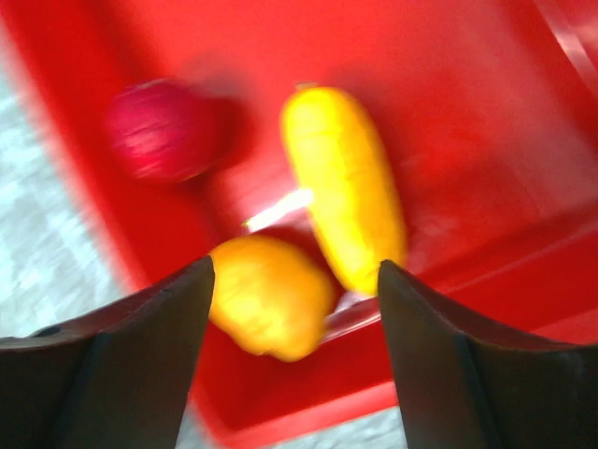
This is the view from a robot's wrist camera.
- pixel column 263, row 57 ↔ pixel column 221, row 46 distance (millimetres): 34
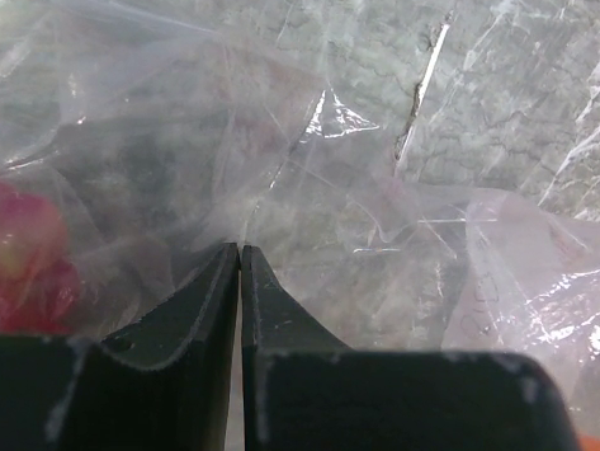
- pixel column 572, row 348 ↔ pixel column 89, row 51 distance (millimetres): 261
